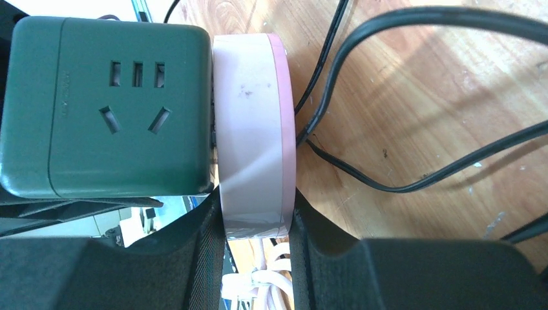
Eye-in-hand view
In camera coordinates, the pink round plastic disc at pixel (254, 129) has a depth of 3.6 in.
In camera coordinates, point (166, 136) has a depth of 3.2 in.
In camera coordinates, point (167, 18) has a depth of 13.3 in.
In camera coordinates, point (352, 169) has a depth of 5.2 in.
In camera coordinates, point (408, 184) has a depth of 4.3 in.
In camera coordinates, point (434, 26) has a depth of 3.6 in.
